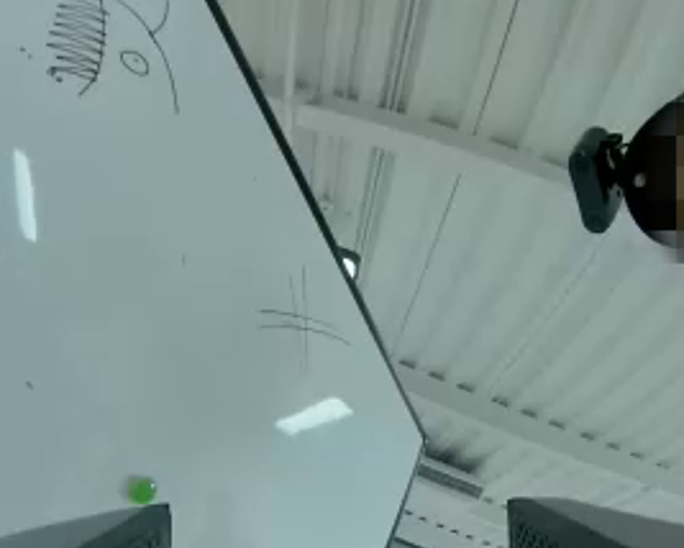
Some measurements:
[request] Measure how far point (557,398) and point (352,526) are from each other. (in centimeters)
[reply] Straight line: 220.7 cm.
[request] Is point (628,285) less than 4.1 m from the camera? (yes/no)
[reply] Yes.
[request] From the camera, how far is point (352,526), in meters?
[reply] Estimated at 0.647 m.
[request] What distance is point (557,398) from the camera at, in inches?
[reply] Point (557,398) sits about 90.3 in away.
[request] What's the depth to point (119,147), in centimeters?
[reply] The depth is 37.1 cm.
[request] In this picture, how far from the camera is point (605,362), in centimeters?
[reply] Looks like 195.4 cm.
